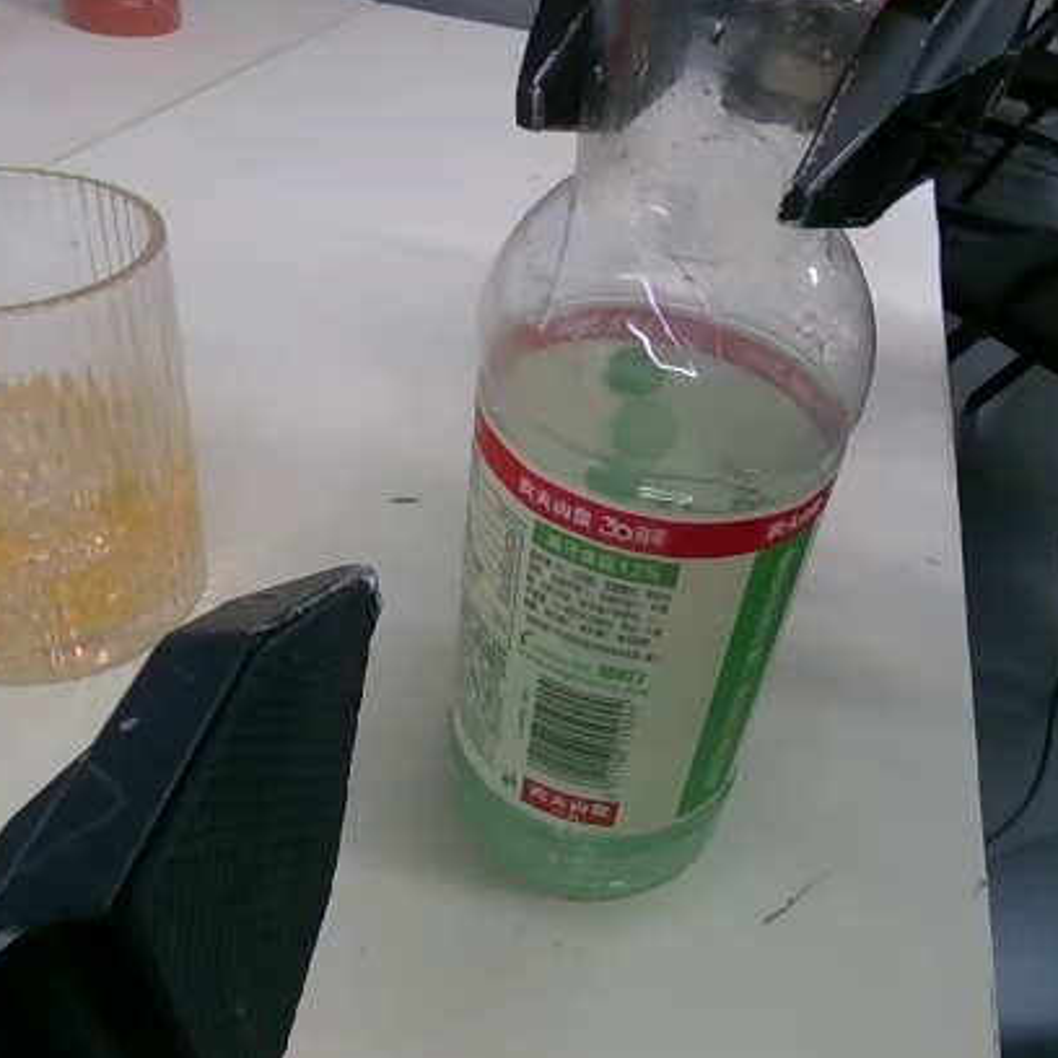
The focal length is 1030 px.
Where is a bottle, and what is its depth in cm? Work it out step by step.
Pixel: (672, 335)
Edges: (481, 345), (863, 398)
Apparent size = sqrt((863 - 481)^2 + (398 - 345)^2) = 386 px
Real size: about 6.0 cm
Distance = focal length * real size / apparent size = 1030 * 6.0 / 386 = 16.0 cm
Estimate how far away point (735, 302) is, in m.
0.146
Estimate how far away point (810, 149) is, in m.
0.132
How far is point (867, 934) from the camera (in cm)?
20.6
